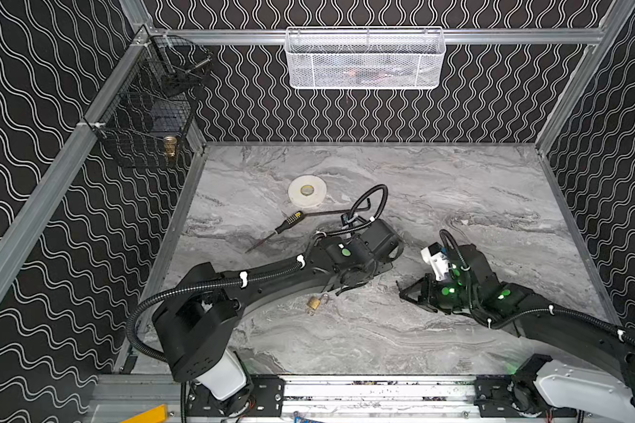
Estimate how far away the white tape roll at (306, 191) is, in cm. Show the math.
Real size ~ 11.5 cm
Endpoints: (293, 204), (319, 178)
Size in the image = sqrt((319 - 293)**2 + (204 - 178)**2) = 37 px
Focal length ~ 360 px
Distance from the camera = focal length * real size / size in the image = 360 * 11.5 / 37 = 111.9 cm
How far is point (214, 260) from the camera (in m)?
0.965
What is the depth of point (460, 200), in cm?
108.5
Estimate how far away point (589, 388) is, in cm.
55.1
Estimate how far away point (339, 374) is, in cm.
78.7
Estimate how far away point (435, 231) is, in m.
1.014
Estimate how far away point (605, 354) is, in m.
0.474
